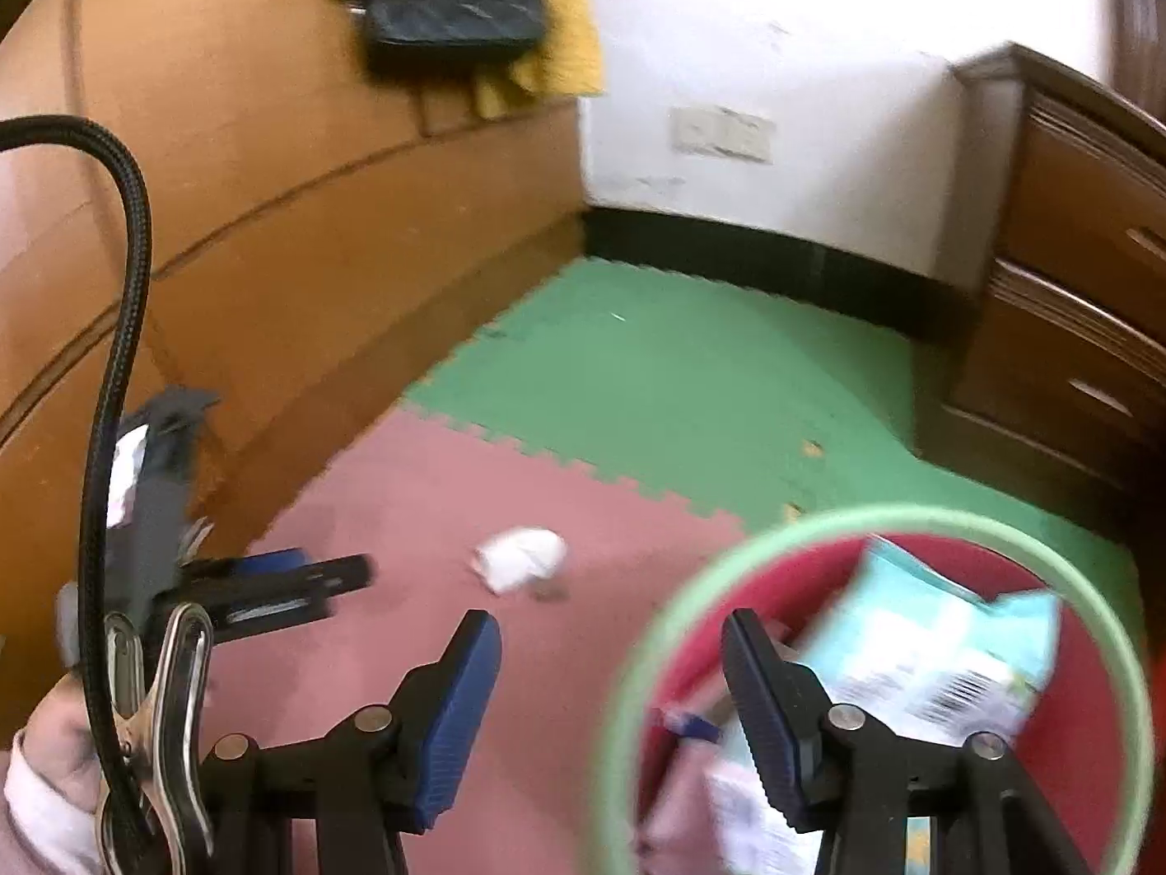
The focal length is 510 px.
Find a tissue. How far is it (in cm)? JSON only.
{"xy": [521, 558], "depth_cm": 45.7}
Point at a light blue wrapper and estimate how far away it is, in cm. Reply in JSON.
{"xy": [934, 660], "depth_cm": 16.0}
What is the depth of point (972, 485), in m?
0.527
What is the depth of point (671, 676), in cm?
17.8
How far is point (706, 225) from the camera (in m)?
0.826
